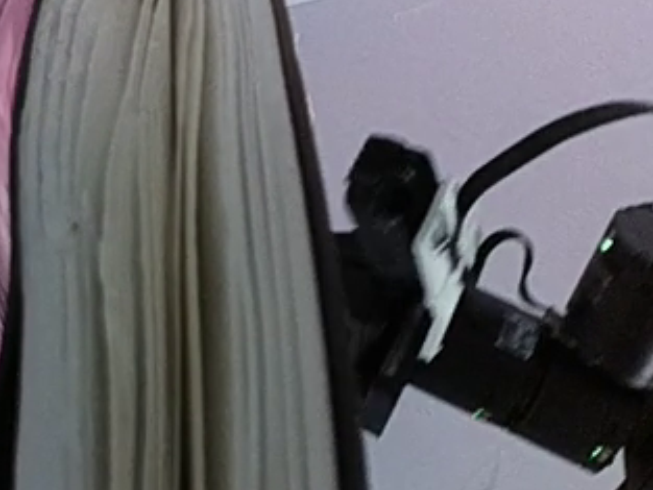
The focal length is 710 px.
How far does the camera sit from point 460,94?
0.841 metres

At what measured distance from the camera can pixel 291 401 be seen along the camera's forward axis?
0.199 ft

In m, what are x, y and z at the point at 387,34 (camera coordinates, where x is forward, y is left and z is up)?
(0.882, -0.083, 0.267)

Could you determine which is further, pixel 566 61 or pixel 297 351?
pixel 566 61

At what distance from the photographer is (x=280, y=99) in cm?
7.3

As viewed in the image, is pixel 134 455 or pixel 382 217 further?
pixel 382 217

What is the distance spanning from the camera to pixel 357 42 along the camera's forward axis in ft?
2.927

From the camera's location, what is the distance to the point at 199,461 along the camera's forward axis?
5.8 centimetres

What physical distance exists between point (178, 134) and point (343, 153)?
32.03 inches

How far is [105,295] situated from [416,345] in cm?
25.0

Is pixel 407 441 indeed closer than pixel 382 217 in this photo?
No

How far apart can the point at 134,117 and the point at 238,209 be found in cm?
1.5

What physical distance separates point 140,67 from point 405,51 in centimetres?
83.9

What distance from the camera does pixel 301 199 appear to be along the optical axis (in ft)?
0.228

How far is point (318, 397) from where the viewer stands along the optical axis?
62 millimetres

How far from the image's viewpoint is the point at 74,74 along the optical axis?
2.75 inches

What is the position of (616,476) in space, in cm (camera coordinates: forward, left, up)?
(71.6, -32.9, -24.1)

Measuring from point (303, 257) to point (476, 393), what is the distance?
26.4 cm

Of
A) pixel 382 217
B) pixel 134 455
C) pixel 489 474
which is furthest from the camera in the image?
pixel 489 474

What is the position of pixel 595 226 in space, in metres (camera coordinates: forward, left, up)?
(0.770, -0.305, 0.026)

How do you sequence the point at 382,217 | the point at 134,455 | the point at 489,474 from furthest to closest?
the point at 489,474, the point at 382,217, the point at 134,455

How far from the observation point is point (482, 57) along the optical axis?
2.749 ft

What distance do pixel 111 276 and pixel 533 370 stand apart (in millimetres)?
274
